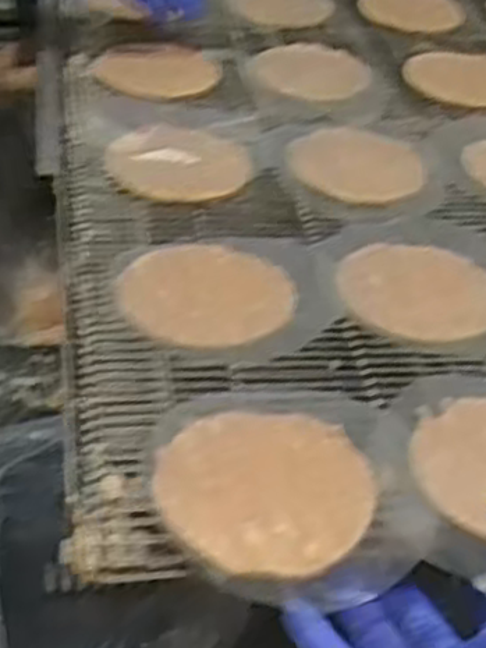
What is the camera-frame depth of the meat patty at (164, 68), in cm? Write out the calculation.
Edges: (90, 71), (222, 72)
Physical size parallel to the image plane ≈ 9.5 cm
Apparent size = √((222 - 90)² + (72 - 71)²) = 132 px
Focal length ≈ 980 px
Depth = focal length × physical size / apparent size = 980 × 9.5 / 132 = 70.5 cm
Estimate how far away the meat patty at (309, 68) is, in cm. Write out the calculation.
Edges: (249, 59), (370, 85)
Physical size parallel to the image plane ≈ 9.0 cm
Apparent size = √((370 - 249)² + (85 - 59)²) = 124 px
Depth = focal length × physical size / apparent size = 980 × 9.0 / 124 = 71.1 cm
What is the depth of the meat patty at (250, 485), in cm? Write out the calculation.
Edges: (150, 495), (377, 495)
Physical size parallel to the image plane ≈ 9.3 cm
Apparent size = 377 - 150 = 227 px
Depth = focal length × physical size / apparent size = 980 × 9.3 / 227 = 40.1 cm
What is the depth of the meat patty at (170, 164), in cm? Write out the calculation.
Edges: (103, 155), (254, 176)
Physical size parallel to the image plane ≈ 9.4 cm
Apparent size = √((254 - 103)² + (176 - 155)²) = 152 px
Depth = focal length × physical size / apparent size = 980 × 9.4 / 152 = 60.6 cm
